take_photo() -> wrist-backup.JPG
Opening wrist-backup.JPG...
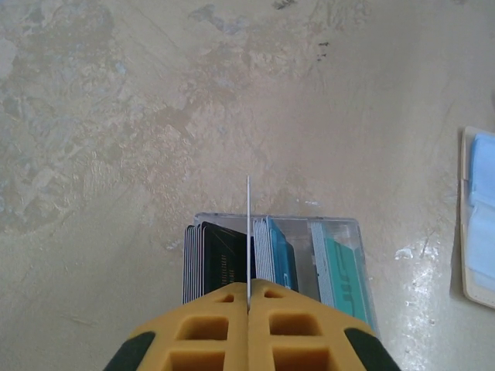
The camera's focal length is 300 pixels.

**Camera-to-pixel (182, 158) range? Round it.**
~10in

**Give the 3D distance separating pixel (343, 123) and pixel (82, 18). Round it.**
~11in

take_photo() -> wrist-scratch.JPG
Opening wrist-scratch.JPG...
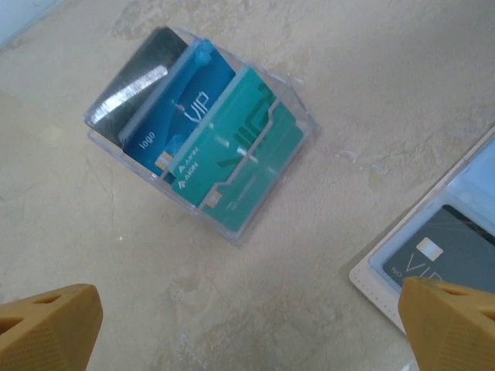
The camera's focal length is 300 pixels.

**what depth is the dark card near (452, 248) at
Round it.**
~6in

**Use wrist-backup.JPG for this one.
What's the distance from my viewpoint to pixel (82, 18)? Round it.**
~12in

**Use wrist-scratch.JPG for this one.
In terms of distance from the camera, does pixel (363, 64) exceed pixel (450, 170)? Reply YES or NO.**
YES

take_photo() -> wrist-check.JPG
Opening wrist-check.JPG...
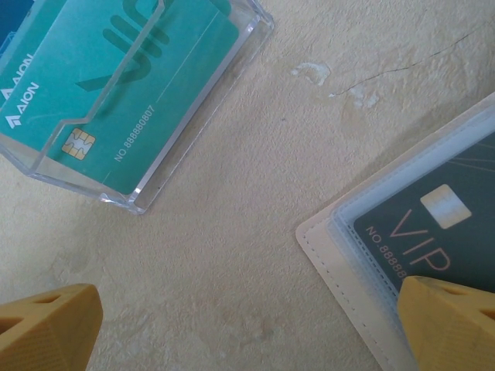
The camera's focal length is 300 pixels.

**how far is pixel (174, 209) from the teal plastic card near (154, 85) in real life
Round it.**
~2in

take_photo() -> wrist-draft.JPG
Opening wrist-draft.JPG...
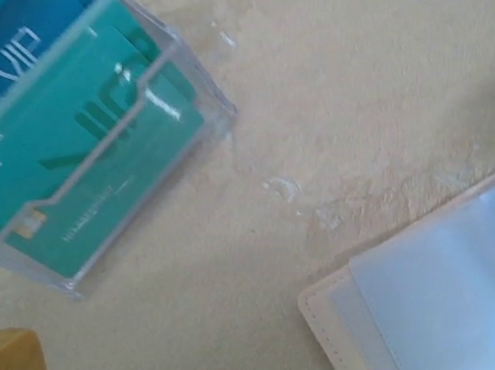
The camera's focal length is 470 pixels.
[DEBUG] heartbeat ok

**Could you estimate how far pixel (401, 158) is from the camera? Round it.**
~8in

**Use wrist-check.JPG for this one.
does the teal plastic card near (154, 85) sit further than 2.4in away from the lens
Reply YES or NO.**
YES

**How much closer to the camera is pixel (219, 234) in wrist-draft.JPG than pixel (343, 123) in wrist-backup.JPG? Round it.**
3in

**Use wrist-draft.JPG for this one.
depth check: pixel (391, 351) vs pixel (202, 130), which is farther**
pixel (202, 130)

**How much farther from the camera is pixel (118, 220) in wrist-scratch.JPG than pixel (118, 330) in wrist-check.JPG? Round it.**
5in

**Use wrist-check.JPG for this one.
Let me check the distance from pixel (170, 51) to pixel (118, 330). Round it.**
~5in

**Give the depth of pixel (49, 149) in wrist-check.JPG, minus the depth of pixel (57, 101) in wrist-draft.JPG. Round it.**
-2in

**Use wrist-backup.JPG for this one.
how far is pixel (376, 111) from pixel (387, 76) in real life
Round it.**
~2in

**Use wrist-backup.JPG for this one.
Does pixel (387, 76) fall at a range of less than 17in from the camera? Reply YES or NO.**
YES

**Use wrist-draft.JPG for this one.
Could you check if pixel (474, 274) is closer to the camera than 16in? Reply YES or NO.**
YES

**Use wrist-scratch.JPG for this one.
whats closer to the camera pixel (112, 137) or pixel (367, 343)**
pixel (367, 343)

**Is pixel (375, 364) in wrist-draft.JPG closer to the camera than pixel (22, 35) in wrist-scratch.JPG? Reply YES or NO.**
YES

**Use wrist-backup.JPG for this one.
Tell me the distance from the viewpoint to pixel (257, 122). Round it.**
~11in

